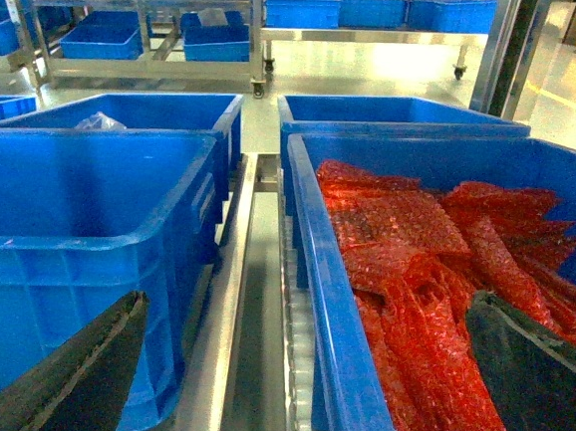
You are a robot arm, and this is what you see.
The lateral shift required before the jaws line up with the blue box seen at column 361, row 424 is two centimetres to the right.
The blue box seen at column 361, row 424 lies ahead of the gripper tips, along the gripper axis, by one centimetre.
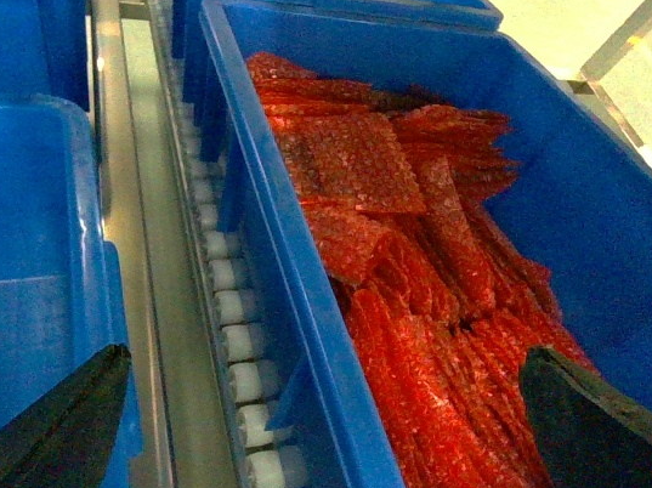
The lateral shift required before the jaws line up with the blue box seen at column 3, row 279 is twenty-two centimetres to the left.
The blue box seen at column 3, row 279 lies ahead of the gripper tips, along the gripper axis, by twenty-two centimetres.
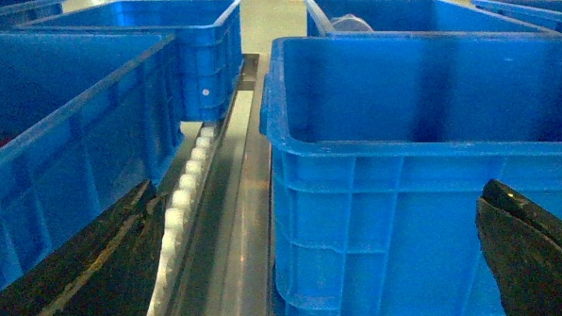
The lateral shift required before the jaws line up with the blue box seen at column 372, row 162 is four centimetres to the right.
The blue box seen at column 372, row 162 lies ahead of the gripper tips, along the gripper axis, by eleven centimetres.
